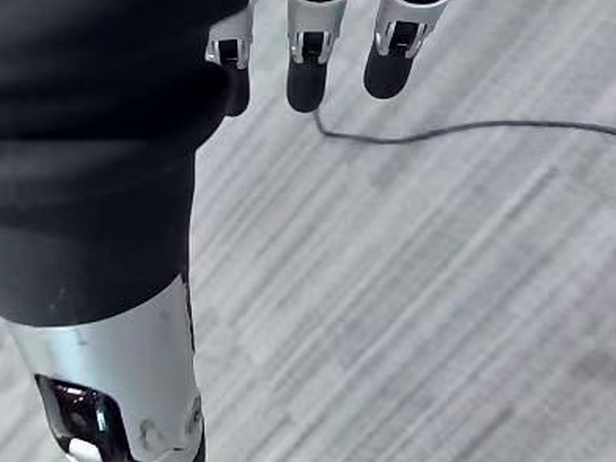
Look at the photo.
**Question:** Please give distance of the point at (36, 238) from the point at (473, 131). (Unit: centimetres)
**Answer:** 72.0 cm.

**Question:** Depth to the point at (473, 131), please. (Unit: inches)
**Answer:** 28.1 in.

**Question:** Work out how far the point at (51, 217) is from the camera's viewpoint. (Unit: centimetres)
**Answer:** 6.1 cm.

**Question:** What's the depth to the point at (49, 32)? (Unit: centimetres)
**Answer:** 4.5 cm.

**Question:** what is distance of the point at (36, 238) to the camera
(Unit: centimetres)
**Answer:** 6.3 cm.

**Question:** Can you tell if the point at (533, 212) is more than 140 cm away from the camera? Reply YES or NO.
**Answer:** NO.

